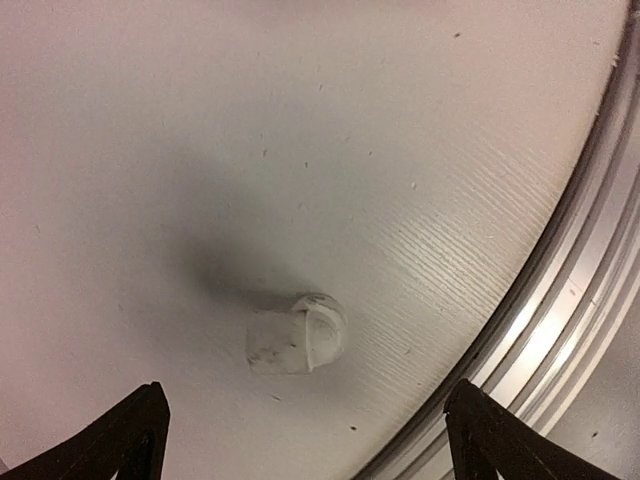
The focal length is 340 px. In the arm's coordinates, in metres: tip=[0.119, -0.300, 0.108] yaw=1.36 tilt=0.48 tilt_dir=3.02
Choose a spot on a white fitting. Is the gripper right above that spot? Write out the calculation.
White fitting: pixel (296, 340)
Spot straight below the gripper: (319, 345)
Offset right in the picture ~ -0.011 m
Offset up in the picture ~ 0.004 m
Picture right, in the arm's axes = (cos(yaw), sin(yaw)) = (cos(1.36), sin(1.36)) = (0.209, 0.978)
Picture up, in the arm's axes = (-sin(yaw), cos(yaw)) = (-0.978, 0.209)
Move = offset right * picture right + offset up * picture up = -0.011 * (0.209, 0.978) + 0.004 * (-0.978, 0.209) = (-0.006, -0.010) m
Goal = tip + move = (0.119, -0.300) + (-0.006, -0.010) = (0.113, -0.310) m
Length of the move = sqrt((-0.006)**2 + (-0.010)**2) = 0.012 m
Lined up (within 0.02 m)? 0.012 < 0.02, so yes
